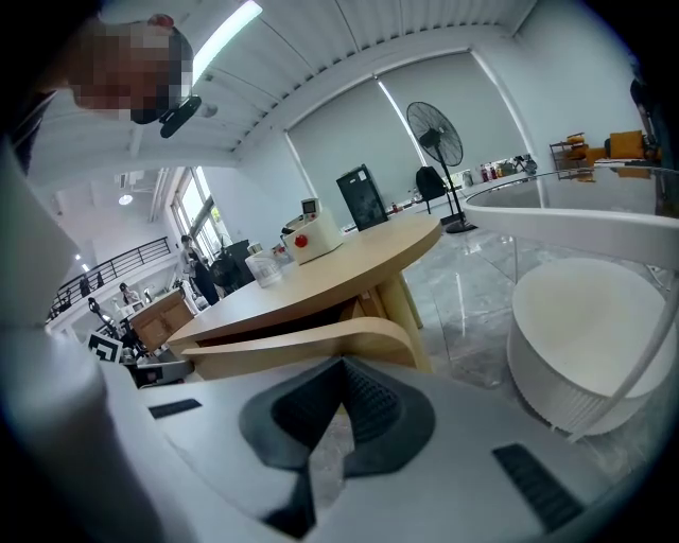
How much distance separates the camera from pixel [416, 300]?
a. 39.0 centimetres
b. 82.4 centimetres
b.
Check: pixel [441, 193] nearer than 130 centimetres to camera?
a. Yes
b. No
b.
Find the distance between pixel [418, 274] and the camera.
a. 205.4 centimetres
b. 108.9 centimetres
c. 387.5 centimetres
b.
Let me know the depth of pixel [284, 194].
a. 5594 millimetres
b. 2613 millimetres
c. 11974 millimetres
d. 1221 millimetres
b.
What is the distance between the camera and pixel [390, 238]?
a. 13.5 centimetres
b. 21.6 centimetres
b.
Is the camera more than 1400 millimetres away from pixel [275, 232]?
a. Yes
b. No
a.
